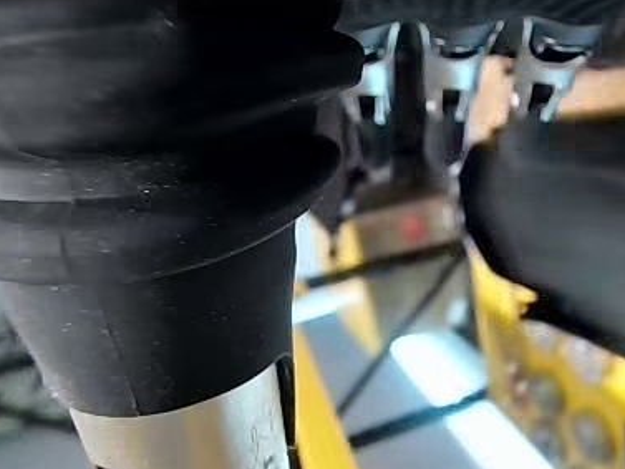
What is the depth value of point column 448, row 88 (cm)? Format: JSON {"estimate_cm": 16.1}
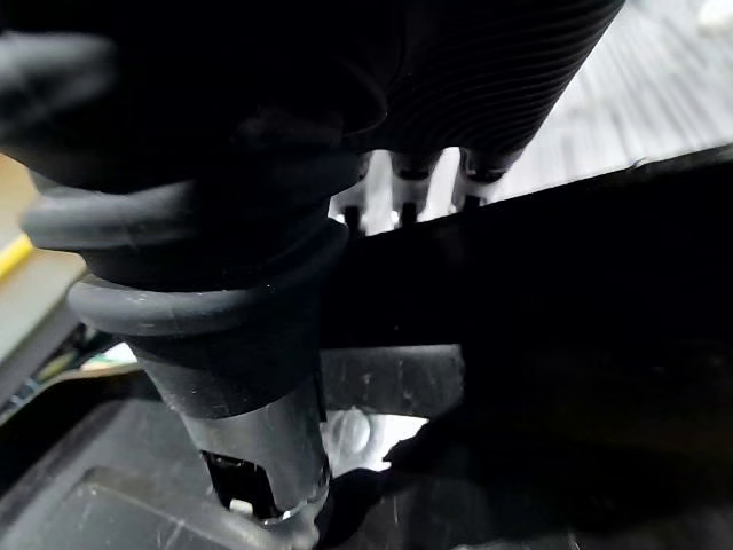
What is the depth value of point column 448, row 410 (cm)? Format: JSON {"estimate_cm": 8.6}
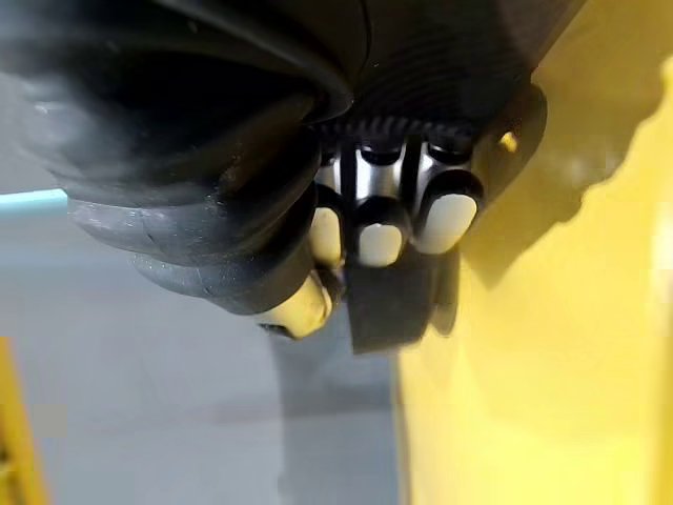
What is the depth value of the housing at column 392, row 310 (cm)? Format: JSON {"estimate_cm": 16.5}
